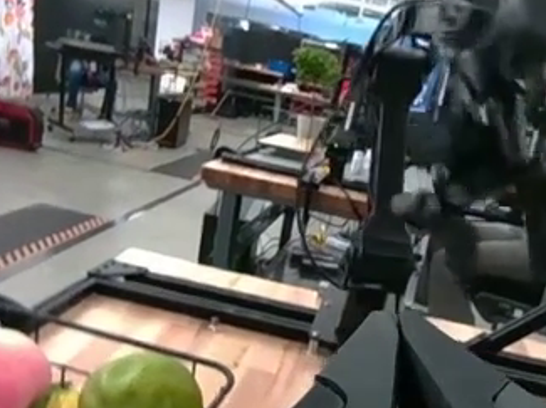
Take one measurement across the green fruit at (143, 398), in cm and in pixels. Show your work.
True size ≈ 7.1 cm
Edge pixels: (79, 398), (202, 398)
Apparent size = 202 - 79 = 123 px
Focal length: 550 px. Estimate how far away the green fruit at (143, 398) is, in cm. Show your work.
Depth = focal length × true size / apparent size = 550 × 7.1 / 123 = 31.7 cm
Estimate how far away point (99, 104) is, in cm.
535.3
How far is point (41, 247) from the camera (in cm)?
285.6
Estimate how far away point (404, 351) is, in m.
0.088
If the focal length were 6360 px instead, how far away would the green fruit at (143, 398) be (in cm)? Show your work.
Depth = focal length × true size / apparent size = 6360 × 7.1 / 123 = 367.1 cm
